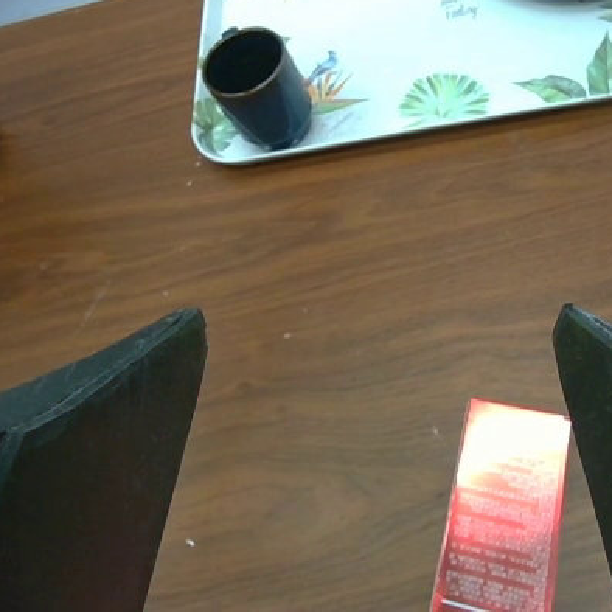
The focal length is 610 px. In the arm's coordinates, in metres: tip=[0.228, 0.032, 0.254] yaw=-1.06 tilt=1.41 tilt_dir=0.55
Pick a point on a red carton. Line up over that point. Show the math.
Red carton: pixel (497, 566)
Where the gripper would land: (455, 472)
Gap right in the picture ≈ 0.018 m
Gap up in the picture ≈ -0.045 m
Picture right, in the arm's axes = (cos(yaw), sin(yaw)) = (cos(-1.06), sin(-1.06)) = (0.489, -0.872)
Picture up, in the arm's axes = (-sin(yaw), cos(yaw)) = (0.872, 0.489)
Move = gap right × picture right + gap up × picture up = 0.018 × (0.489, -0.872) + (-0.045) × (0.872, 0.489) = (-0.030, -0.038) m
New position = tip + move = (0.228, 0.032) + (-0.030, -0.038) = (0.198, -0.006) m
Length of the move = √((-0.030)² + (-0.038)²) = 0.048 m
Already lined up (within 0.02 m)? 0.048 ≥ 0.02, so no
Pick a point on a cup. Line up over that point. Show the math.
Cup: pixel (272, 123)
Where the gripper would land: (455, 472)
Gap right in the picture ≈ -0.121 m
Gap up in the picture ≈ 0.249 m
Picture right, in the arm's axes = (cos(yaw), sin(yaw)) = (cos(-1.06), sin(-1.06)) = (0.489, -0.872)
Picture up, in the arm's axes = (-sin(yaw), cos(yaw)) = (0.872, 0.489)
Move = gap right × picture right + gap up × picture up = -0.121 × (0.489, -0.872) + 0.249 × (0.872, 0.489) = (0.158, 0.227) m
New position = tip + move = (0.228, 0.032) + (0.158, 0.227) = (0.386, 0.259) m
Length of the move = √(0.158² + 0.227²) = 0.277 m
Already lined up (within 0.02 m)? 0.277 ≥ 0.02, so no
